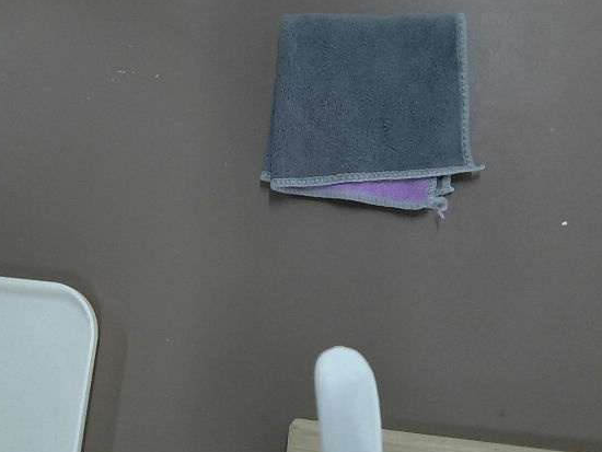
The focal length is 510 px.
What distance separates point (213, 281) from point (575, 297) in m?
0.227

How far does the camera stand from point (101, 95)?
0.373 meters

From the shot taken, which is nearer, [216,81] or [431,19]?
[431,19]

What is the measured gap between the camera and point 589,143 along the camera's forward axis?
0.316 m

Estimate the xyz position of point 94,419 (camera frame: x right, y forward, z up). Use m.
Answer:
(-0.138, 0.336, -0.130)

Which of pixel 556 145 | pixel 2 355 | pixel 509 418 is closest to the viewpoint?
pixel 509 418

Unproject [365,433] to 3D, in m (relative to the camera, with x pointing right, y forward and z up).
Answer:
(0.018, 0.142, -0.059)

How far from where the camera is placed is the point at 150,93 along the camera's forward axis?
36.8cm

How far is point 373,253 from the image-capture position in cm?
32.6

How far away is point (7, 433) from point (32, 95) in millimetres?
242

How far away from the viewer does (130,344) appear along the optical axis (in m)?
0.341

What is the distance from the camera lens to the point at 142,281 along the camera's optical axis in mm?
347

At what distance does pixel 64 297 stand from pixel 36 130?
126 mm

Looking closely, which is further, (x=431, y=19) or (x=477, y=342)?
(x=431, y=19)

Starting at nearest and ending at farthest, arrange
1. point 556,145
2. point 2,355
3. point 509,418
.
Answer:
1. point 509,418
2. point 556,145
3. point 2,355

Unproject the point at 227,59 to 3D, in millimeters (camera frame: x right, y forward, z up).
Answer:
(-52, 362, 118)

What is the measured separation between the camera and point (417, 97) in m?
0.329

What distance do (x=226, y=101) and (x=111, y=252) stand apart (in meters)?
0.132

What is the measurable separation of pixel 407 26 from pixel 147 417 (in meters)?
0.309

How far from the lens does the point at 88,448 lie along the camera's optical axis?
334mm

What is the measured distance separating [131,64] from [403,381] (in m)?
0.291

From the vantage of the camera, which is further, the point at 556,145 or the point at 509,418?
the point at 556,145

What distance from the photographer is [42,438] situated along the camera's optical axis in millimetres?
339
